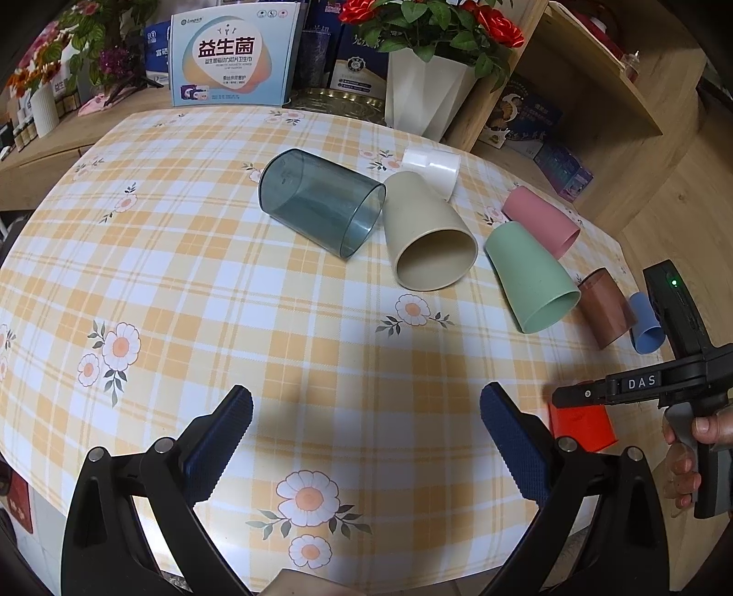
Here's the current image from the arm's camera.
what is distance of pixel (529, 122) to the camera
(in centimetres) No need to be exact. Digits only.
57
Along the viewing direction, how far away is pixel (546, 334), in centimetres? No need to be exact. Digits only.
26
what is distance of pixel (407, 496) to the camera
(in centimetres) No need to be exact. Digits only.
16
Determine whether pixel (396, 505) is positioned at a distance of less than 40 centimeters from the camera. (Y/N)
Y
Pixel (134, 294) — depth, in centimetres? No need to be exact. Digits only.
17
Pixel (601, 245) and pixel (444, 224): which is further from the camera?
pixel (601, 245)
